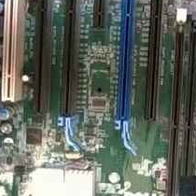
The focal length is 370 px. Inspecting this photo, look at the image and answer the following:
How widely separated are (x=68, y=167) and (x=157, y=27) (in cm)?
12.0

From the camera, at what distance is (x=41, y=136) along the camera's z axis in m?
0.287

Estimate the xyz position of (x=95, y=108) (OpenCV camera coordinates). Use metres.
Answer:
(-0.001, 0.008, 0.278)

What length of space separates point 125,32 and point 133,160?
0.095m

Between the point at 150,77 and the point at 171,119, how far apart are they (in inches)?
1.42

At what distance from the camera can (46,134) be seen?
28.7cm

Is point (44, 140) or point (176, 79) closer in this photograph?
point (176, 79)

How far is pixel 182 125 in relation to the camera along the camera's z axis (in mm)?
265

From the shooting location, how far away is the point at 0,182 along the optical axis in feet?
0.970

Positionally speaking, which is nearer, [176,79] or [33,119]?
[176,79]

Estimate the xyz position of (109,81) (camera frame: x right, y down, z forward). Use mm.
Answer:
(9, -12, 275)

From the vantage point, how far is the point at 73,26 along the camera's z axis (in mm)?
266

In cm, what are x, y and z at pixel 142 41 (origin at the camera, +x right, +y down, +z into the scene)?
(3.2, -4.1, 26.7)

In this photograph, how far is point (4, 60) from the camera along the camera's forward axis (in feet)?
0.888

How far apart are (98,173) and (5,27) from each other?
0.124 meters

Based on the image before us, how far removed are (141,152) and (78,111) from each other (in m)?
0.055

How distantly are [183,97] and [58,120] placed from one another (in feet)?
0.299

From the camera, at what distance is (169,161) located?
10.61 inches

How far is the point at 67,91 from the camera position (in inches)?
10.74

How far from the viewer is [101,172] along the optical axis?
28.2 cm
